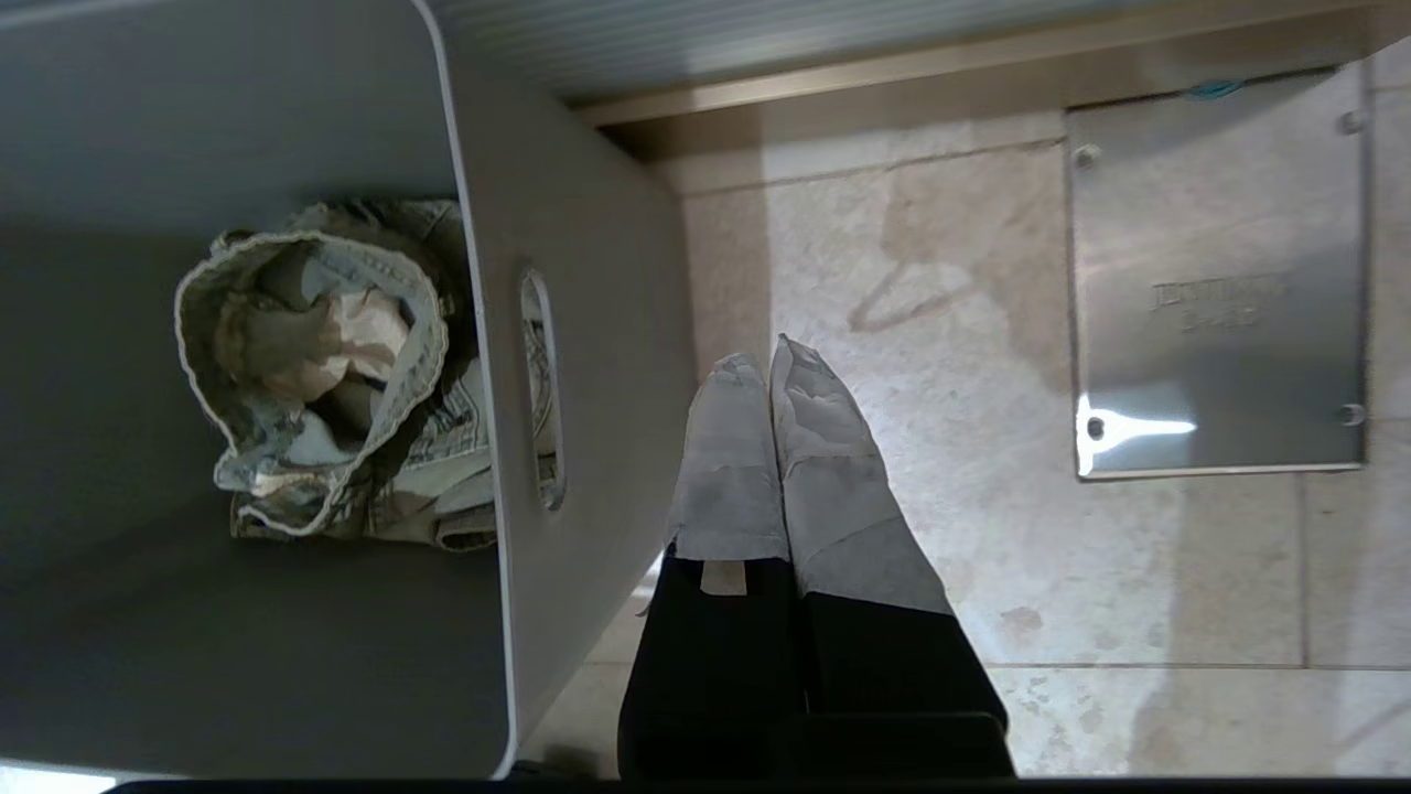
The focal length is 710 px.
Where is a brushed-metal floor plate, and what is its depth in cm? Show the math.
Position in the image: (1218, 277)
Opposite edges: (1215, 99), (1228, 472)
Span in pixels = sqrt((1228 - 1215)^2 + (472 - 99)^2) = 373 px
Actual span ≈ 22.5 cm
Distance = focal length * actual span / span in pixels = 710 * 22.5 / 373 = 42.8 cm
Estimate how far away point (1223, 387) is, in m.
0.428
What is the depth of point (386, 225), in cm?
44.9
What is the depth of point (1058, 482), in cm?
46.0
